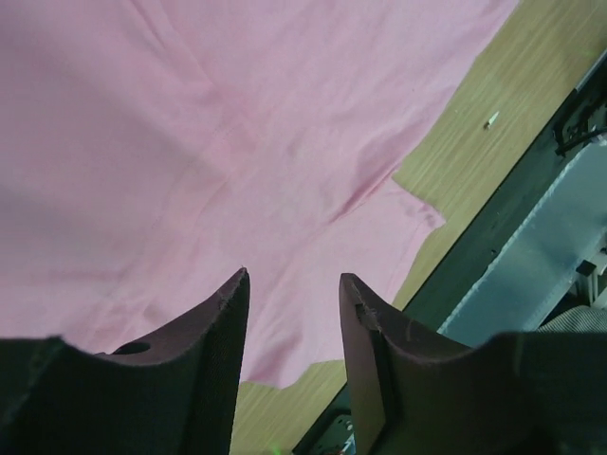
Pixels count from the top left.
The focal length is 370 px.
How far away from the viewer does the spot at pixel column 248, row 346 sit? Give it in inches. Just the number.

11.7

Measure the spot at pixel column 56, row 387 to the spot at pixel column 248, row 346, straight line. Give it in inches. Just the number.

10.9

From the camera, how far is the spot at pixel column 146, row 233? Give it in inches. Just the number.

8.0

Give the depth of the spot at pixel column 231, row 285 relative to the camera. Give it in inches. Just the number.

4.8

Compare the depth of the spot at pixel column 189, row 423 and the spot at pixel column 54, row 271; which is closer to the camera?

spot at pixel column 189, row 423

Camera distance of the spot at pixel column 215, row 409? Give it in inches. Just the number.

3.3

